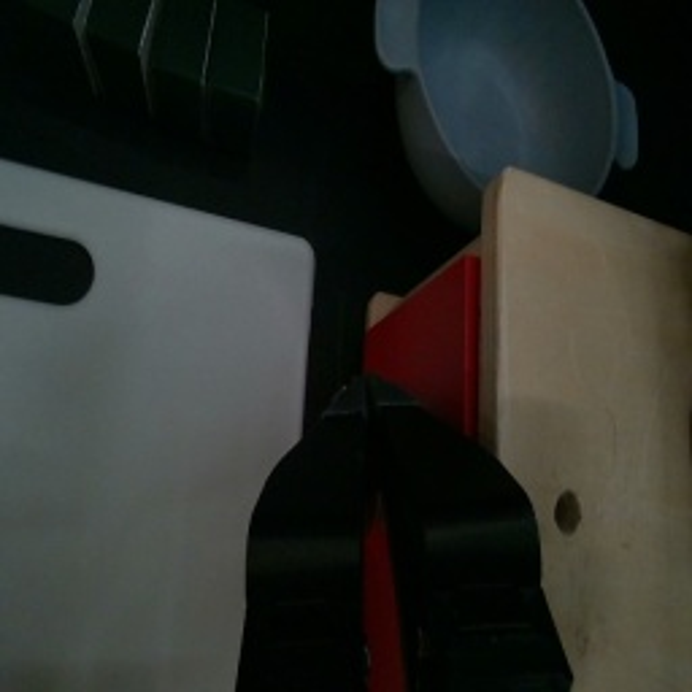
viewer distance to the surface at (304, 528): 72 millimetres
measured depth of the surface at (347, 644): 66 millimetres
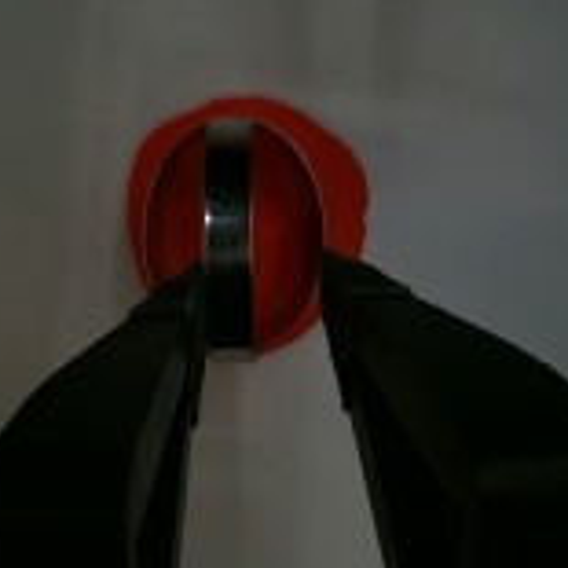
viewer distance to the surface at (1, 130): 225 millimetres
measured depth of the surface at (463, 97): 238 millimetres
